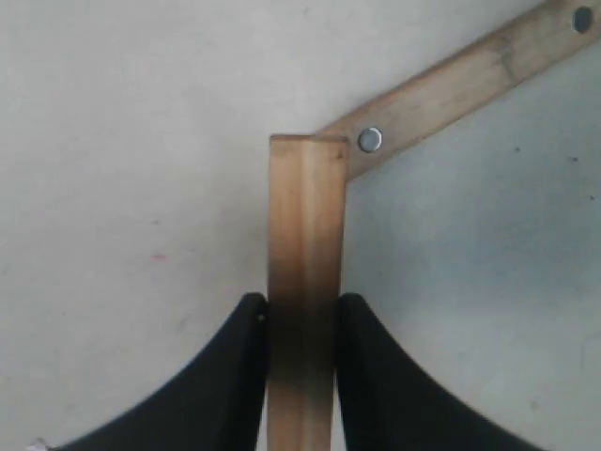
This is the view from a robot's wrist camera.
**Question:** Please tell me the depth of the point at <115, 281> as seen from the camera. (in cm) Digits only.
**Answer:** 14.9

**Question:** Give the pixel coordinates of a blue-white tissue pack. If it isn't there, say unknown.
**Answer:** unknown

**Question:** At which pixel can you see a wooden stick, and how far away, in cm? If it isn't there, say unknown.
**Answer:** <305, 283>, 10.4 centimeters

